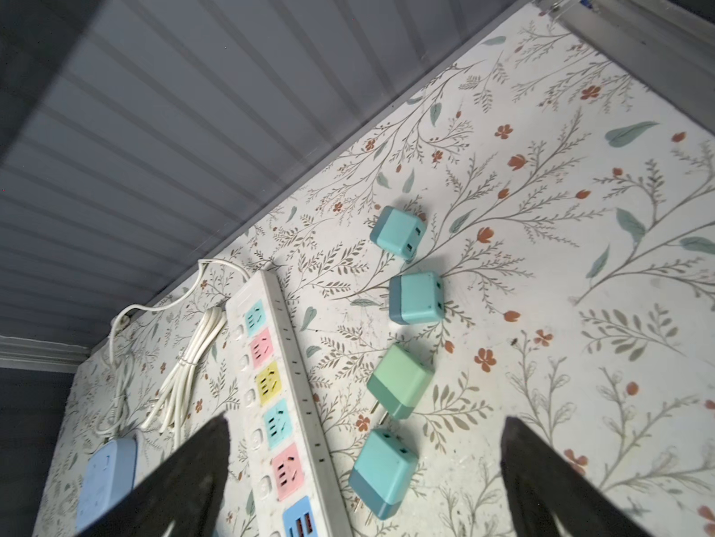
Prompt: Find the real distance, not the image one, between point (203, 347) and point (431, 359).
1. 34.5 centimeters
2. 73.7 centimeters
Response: 1. 34.5 centimeters

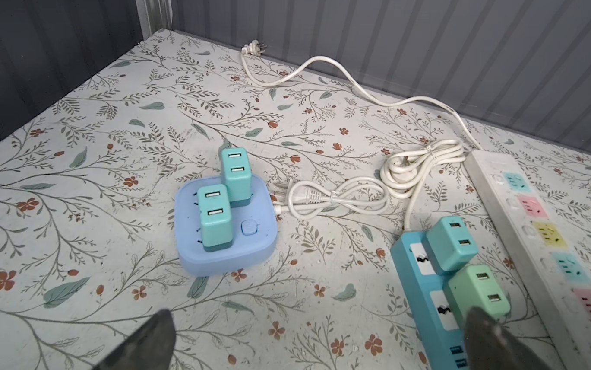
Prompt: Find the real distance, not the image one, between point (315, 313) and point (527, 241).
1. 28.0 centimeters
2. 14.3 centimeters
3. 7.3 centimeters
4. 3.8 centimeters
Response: 1. 28.0 centimeters

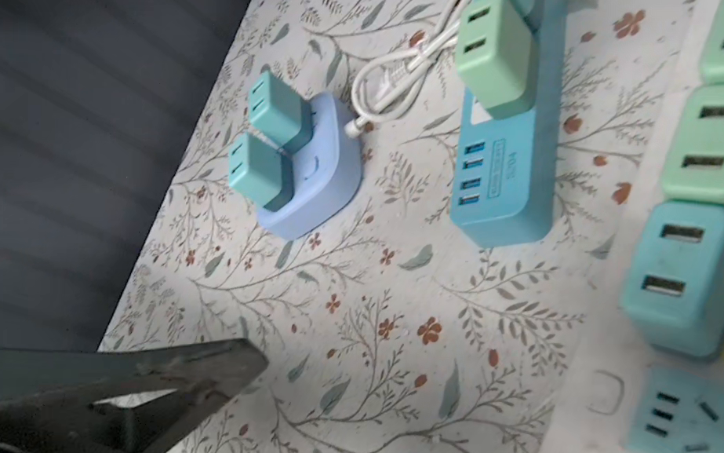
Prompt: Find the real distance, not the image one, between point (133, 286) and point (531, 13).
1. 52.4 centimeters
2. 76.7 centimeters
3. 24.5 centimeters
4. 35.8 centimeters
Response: 1. 52.4 centimeters

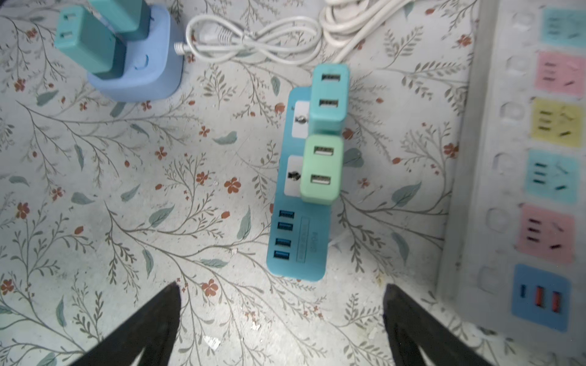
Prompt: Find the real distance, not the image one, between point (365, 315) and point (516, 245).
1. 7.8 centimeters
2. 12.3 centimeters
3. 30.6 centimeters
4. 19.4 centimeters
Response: 2. 12.3 centimeters

